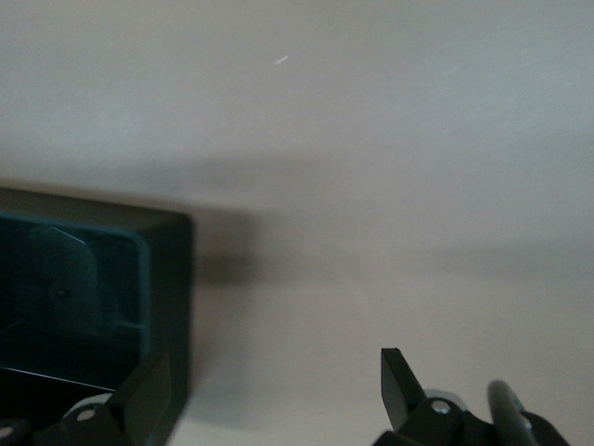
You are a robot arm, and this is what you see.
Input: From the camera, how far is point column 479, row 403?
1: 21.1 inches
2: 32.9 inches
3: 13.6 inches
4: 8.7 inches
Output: 3
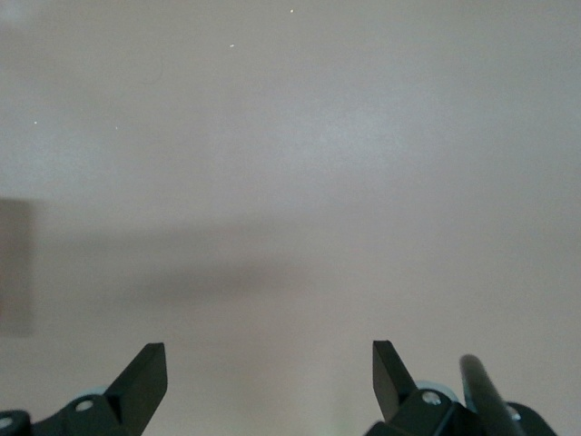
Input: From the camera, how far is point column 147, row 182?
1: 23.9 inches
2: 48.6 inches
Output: 1
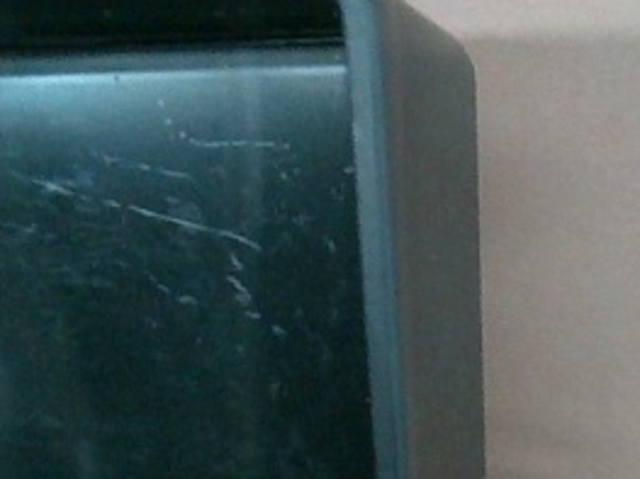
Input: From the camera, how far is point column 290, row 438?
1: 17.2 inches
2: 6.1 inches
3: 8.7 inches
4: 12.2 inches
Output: 3
